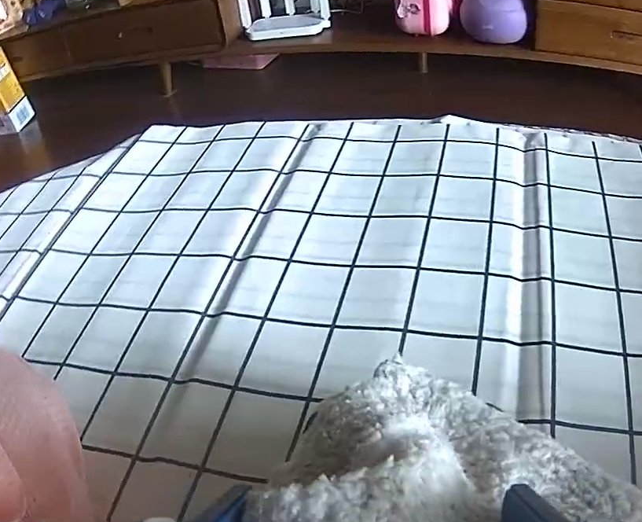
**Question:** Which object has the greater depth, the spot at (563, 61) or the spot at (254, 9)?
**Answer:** the spot at (254, 9)

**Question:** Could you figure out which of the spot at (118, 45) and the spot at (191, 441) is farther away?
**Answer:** the spot at (118, 45)

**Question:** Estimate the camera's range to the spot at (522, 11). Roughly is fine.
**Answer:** 1.3 m

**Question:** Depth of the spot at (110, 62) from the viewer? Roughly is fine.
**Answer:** 1.7 m

